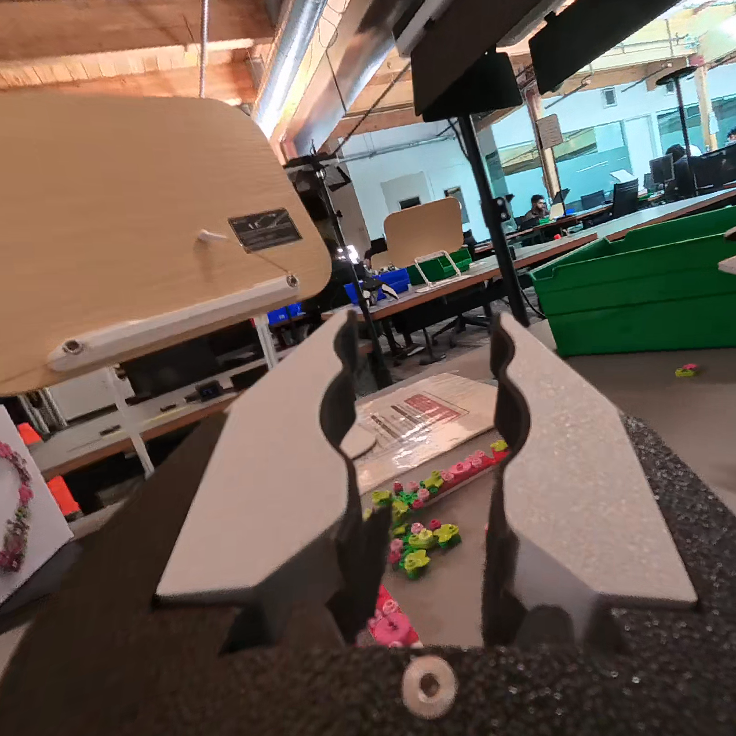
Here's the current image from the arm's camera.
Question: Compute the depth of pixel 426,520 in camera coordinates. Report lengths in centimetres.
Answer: Approximately 29.4cm

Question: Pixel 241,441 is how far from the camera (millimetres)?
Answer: Approximately 90mm

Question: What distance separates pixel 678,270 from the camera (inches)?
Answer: Approximately 14.7in

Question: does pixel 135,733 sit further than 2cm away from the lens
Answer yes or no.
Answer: Yes

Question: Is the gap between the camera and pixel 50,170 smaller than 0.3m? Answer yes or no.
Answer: No

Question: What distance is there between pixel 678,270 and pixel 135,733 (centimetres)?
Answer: Approximately 45.5cm

